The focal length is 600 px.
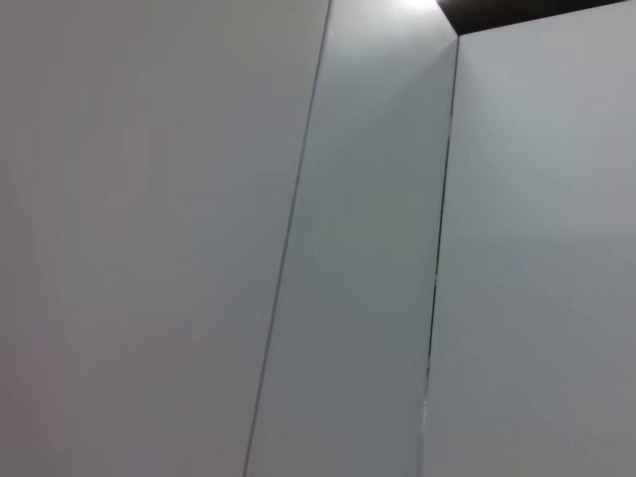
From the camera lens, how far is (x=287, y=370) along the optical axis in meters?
0.699

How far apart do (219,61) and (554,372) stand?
659mm

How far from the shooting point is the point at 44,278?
469mm

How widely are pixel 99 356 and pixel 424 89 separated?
2.481 feet

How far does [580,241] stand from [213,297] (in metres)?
0.627

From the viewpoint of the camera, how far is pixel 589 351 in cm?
89.5

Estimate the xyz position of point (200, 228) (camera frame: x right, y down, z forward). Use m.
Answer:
(-0.109, -0.013, 0.594)

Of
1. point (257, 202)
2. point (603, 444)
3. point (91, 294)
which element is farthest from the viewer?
point (603, 444)

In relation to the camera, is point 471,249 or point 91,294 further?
point 471,249

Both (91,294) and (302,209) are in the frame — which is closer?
(91,294)

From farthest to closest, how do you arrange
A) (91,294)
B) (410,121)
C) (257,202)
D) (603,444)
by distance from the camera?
1. (410,121)
2. (603,444)
3. (257,202)
4. (91,294)

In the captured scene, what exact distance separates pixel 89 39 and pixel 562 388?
776 millimetres

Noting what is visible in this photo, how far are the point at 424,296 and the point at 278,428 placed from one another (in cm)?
42.6

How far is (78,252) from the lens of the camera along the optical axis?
490 millimetres

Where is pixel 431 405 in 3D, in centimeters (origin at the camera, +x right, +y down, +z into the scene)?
(19.5, 26.7, 98.4)

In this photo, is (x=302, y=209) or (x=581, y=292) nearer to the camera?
(x=302, y=209)

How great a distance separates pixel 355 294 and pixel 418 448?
311 millimetres

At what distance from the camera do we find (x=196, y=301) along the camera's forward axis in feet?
1.925

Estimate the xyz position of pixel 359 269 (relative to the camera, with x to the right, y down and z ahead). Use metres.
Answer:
(0.067, 0.040, 0.840)

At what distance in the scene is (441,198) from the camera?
1.096m

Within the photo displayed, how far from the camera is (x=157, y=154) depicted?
556 mm

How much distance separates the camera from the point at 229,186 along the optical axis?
0.630 metres

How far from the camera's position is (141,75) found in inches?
21.41
